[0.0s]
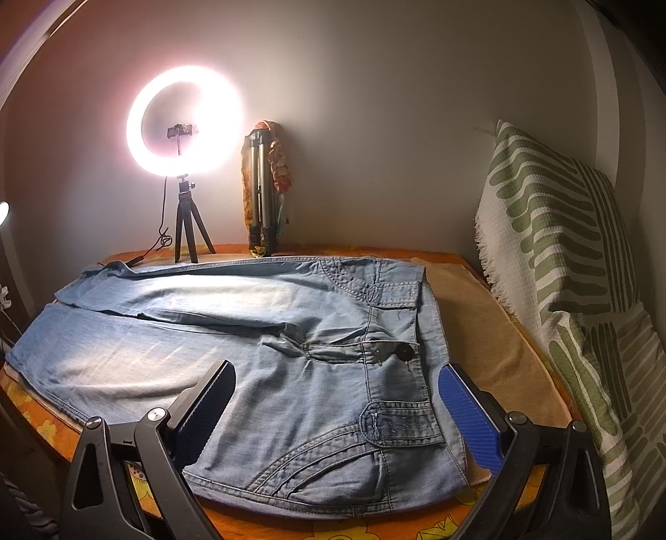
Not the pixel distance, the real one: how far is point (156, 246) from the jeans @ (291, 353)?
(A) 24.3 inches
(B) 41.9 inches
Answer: A
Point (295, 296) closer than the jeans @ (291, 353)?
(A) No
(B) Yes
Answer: A
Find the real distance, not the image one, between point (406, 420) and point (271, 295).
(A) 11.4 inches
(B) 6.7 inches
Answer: A
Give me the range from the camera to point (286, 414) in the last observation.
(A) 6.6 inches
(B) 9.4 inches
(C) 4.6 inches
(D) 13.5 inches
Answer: B
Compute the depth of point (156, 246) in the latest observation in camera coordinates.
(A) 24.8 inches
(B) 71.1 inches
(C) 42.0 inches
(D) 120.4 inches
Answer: A
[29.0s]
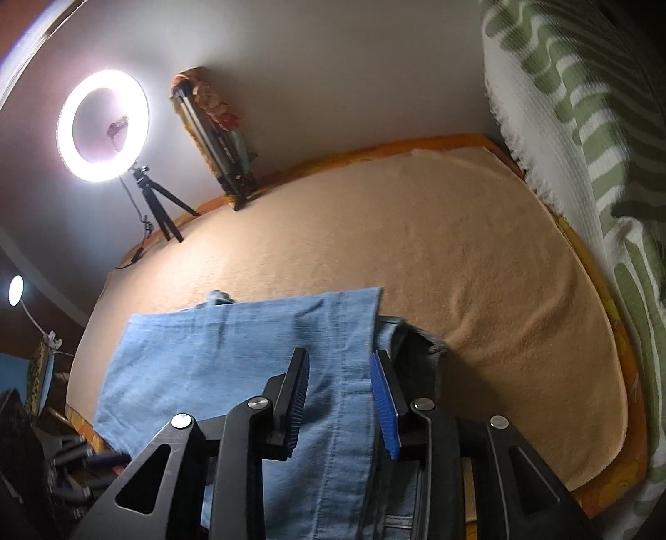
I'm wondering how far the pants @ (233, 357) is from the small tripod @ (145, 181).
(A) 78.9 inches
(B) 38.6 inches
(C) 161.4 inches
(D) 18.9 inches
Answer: D
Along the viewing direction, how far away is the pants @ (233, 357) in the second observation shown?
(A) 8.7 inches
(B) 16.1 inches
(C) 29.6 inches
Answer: A
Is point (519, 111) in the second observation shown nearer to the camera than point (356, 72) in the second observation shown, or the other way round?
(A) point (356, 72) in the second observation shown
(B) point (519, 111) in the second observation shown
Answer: B
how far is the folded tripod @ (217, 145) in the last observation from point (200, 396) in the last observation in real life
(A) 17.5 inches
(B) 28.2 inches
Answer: A
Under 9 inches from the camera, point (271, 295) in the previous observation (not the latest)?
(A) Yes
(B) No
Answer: B
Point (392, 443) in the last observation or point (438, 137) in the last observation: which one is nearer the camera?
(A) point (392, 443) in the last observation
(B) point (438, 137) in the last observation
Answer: A
